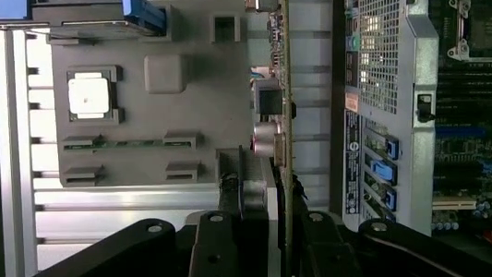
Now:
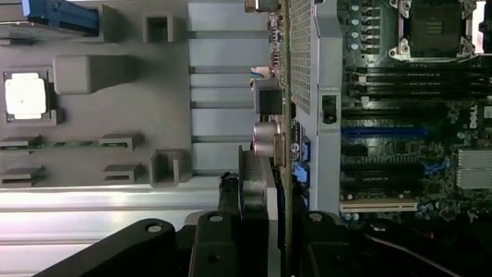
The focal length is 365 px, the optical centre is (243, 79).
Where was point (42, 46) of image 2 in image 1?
[104, 46]
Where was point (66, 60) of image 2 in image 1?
[159, 59]
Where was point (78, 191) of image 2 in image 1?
[137, 190]
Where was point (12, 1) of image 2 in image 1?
[110, 0]
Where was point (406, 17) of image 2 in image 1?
[465, 17]
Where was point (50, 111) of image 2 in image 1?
[112, 110]
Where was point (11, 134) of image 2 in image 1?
[72, 133]
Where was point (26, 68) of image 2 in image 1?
[88, 68]
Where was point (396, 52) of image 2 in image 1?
[455, 52]
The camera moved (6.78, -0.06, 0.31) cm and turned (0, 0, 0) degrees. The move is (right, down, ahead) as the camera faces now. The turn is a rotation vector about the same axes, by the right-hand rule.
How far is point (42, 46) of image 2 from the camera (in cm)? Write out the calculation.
Same point in image 1: (104, 46)
Lens distortion: small
Corrected for the turn = (104, 46) rotated by (0, 0, 0) degrees = (104, 46)
Shift in x = 104 - 42 = 62 px
Pixels from centre = 104 - 243 = -139 px
Depth = (focal length * move right - pixels from centre * move ahead) / shift = (365 * 6.78 - (-139) * 0.31) / 62 = (2474.7 - (-43.09)) / 62 = 2517.79 / 62 = 40.6 cm
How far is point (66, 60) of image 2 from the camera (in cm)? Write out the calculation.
Same point in image 1: (159, 59)
Lens distortion: small
Corrected for the turn = (159, 59) rotated by (0, 0, 0) degrees = (159, 59)
Shift in x = 159 - 66 = 93 px
Pixels from centre = 159 - 243 = -84 px
Depth = (focal length * move right - pixels from centre * move ahead) / shift = (365 * 6.78 - (-84) * 0.31) / 93 = (2474.7 - (-26.04)) / 93 = 2500.74 / 93 = 26.9 cm
